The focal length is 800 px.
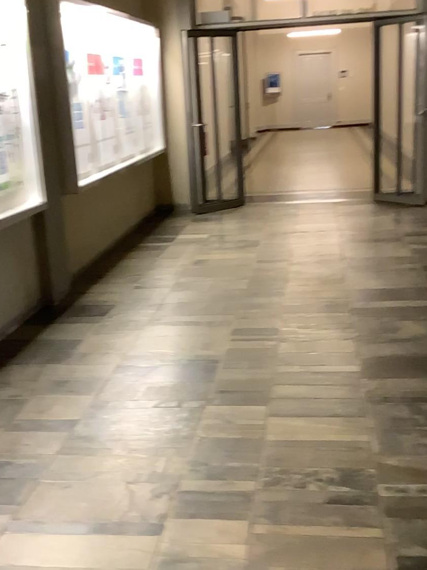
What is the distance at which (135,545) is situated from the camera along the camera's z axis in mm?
2708

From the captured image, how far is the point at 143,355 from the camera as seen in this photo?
461 centimetres

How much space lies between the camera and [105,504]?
299 cm

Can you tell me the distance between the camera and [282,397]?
3911 millimetres

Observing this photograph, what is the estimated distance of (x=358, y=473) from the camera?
313 centimetres

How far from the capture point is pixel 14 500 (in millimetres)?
3046

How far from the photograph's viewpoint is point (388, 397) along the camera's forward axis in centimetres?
386

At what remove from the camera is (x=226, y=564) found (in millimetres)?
2581

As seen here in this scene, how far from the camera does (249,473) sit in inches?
125
